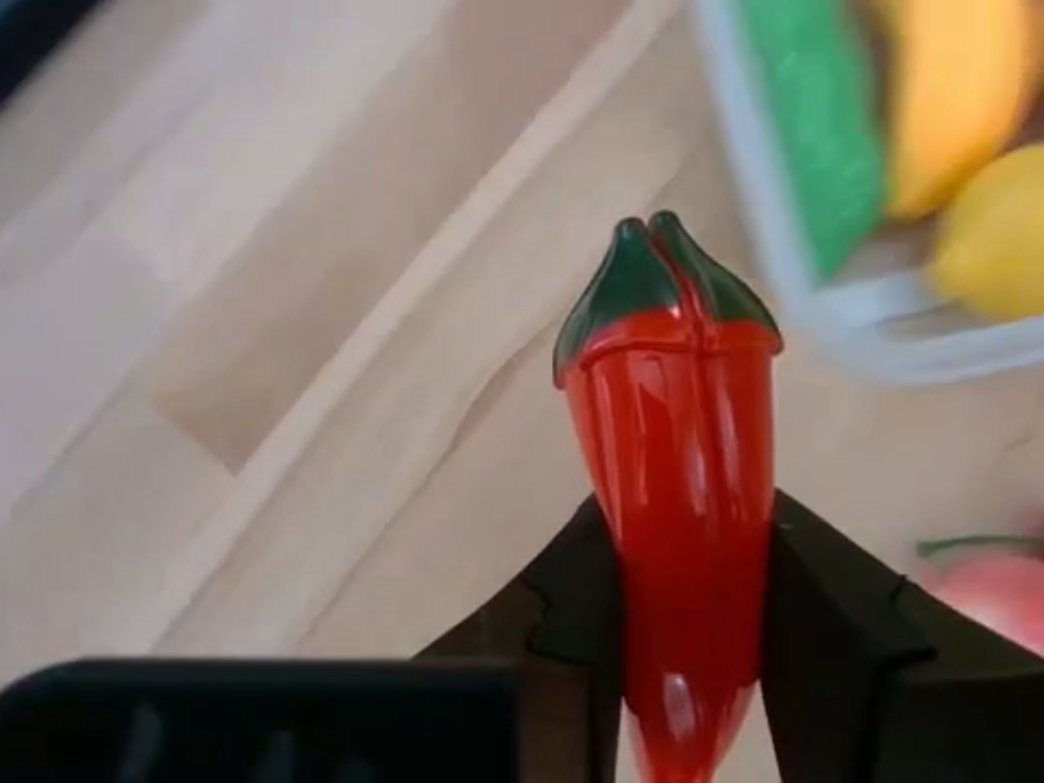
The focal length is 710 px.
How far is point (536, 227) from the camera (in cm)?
20.6
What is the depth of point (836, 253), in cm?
18.3
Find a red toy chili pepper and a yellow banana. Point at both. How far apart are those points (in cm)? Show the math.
Red toy chili pepper: at (670, 340), depth ≈ 8.3 cm
Yellow banana: at (968, 42), depth ≈ 17.4 cm
Gap across the image ≈ 11.6 cm
Depth gap = 17.4 - 8.3 = 9.1 cm
Total distance = √(gap across the image² + depth gap²) = √(11.6² + 9.1²) = 14.7 cm
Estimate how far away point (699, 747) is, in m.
0.083
